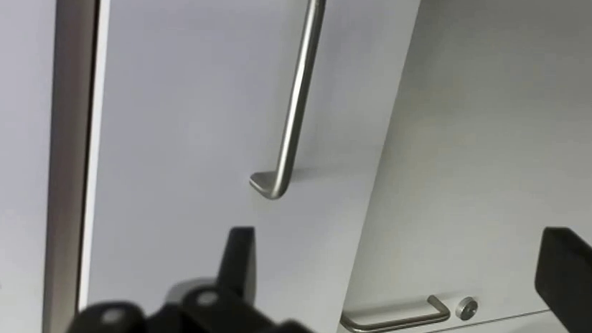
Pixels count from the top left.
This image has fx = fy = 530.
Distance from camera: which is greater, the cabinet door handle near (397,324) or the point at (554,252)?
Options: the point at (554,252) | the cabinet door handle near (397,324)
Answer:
the cabinet door handle near (397,324)
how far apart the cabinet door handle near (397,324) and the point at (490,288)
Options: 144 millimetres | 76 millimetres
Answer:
144 millimetres
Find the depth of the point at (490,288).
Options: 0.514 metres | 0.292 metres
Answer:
0.514 metres
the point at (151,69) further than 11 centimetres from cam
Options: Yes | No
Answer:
Yes
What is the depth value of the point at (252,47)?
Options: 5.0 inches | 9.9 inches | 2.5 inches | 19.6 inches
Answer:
9.9 inches
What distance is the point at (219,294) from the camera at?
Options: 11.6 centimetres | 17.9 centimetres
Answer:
11.6 centimetres
